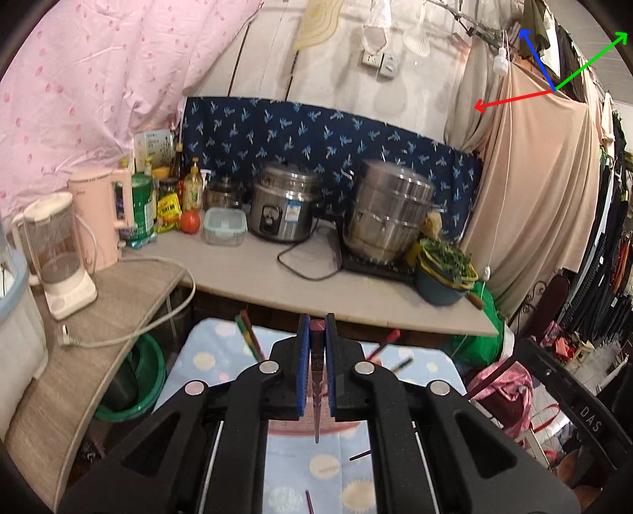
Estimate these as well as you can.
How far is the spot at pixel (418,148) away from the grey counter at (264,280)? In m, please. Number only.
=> 0.879
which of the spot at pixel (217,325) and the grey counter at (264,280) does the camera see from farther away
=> grey counter at (264,280)
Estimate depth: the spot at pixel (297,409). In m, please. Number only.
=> 0.063
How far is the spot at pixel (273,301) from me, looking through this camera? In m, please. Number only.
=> 0.603
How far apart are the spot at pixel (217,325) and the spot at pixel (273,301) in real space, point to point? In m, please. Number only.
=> 0.157
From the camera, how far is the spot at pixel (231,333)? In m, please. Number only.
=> 0.523
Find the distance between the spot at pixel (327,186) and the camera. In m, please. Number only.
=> 1.078
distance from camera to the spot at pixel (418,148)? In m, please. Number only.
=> 0.961
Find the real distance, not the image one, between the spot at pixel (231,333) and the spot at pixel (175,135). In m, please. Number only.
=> 1.000
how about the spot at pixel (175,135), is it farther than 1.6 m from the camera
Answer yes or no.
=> no
